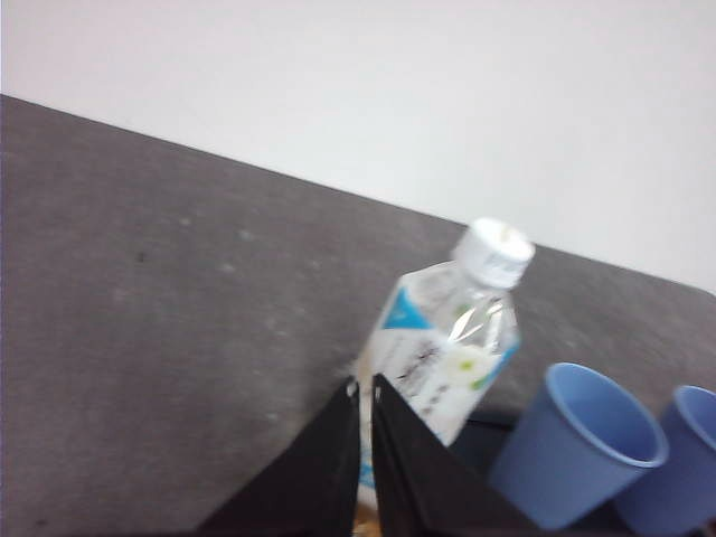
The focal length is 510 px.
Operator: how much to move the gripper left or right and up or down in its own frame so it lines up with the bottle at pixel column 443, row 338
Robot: 3.2 cm right / 3.4 cm down
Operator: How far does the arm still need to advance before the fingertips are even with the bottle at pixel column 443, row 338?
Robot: 9.0 cm
